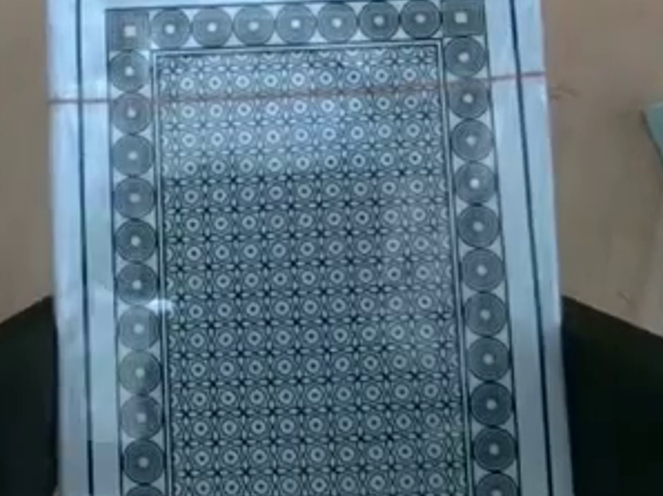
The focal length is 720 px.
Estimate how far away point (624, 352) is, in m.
0.081
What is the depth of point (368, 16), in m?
0.095
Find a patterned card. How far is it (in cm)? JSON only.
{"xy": [317, 412], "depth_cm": 9.1}
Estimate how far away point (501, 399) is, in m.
0.091
